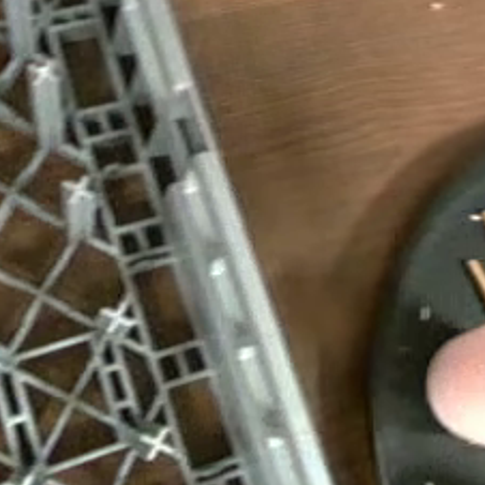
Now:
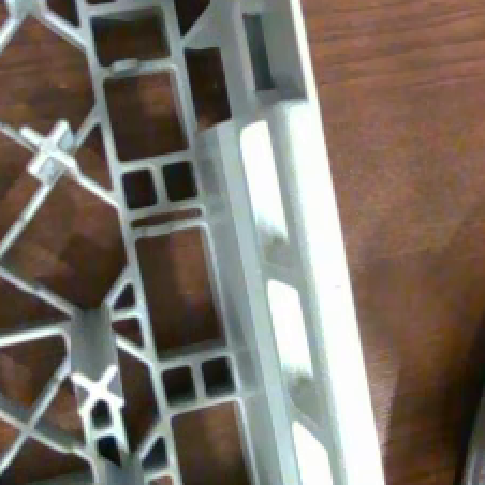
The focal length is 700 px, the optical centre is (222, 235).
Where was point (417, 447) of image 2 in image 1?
[343, 410]
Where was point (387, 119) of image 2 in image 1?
[284, 188]
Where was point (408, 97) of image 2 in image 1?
[296, 173]
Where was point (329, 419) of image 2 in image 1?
[248, 323]
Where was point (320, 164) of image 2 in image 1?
[221, 182]
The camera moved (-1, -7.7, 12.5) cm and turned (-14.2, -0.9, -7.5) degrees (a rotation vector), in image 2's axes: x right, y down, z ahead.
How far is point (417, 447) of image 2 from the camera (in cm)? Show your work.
Match in image 1: (343, 410)
Lens distortion: small
Corrected for the turn = (343, 410) rotated by (14.2, 0.9, 7.5) degrees = (338, 248)
Shift in y = 248 − 447 = -199 px
Pixels from centre = 248 − 235 = 13 px
Depth = (focal length × move down − pixels from centre × move ahead) / shift = (700 × (-7.7) − 13 × 12.5) / (-199) = (-5390 − 162.5) / (-199) = -5552.5 / (-199) = 27.9 cm
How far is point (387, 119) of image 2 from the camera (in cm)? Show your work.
Match in image 1: (284, 188)
Lens distortion: small
Corrected for the turn = (284, 188) rotated by (14.2, 0.9, 7.5) degrees = (316, 17)
Shift in y = 17 − 119 = -102 px
Pixels from centre = 17 − 235 = -218 px
Depth = (focal length × move down − pixels from centre × move ahead) / shift = (700 × (-7.7) − (-218) × 12.5) / (-102) = (-5390 − (-2725)) / (-102) = -2665 / (-102) = 26.1 cm
